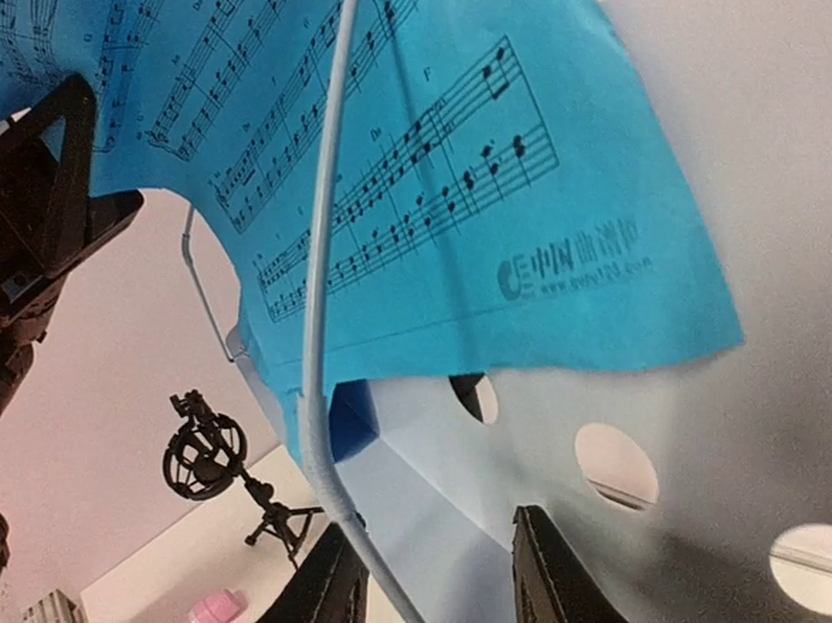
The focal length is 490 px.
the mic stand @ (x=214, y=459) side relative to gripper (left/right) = Left.
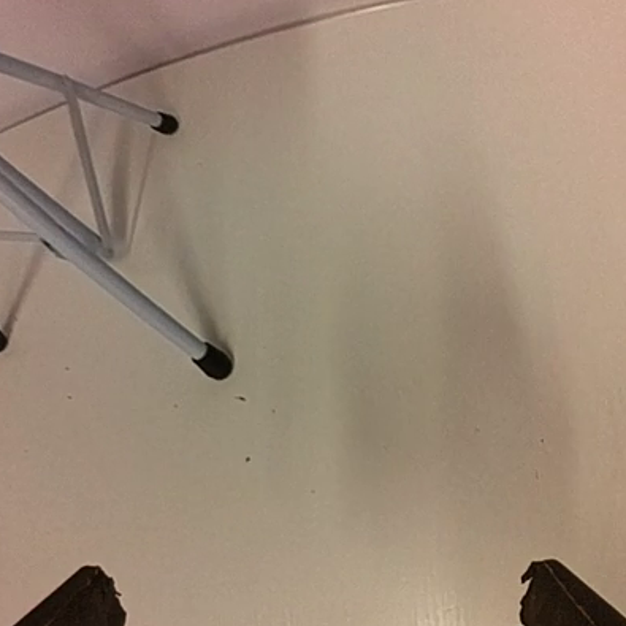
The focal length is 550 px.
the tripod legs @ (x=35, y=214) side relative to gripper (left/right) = Left.
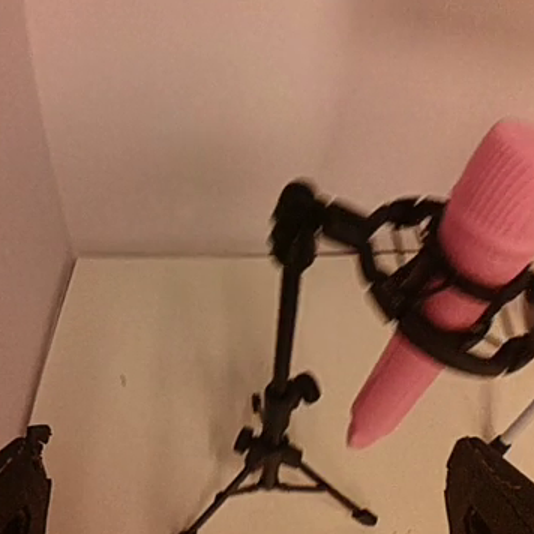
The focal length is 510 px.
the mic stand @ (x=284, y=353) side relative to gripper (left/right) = Right.
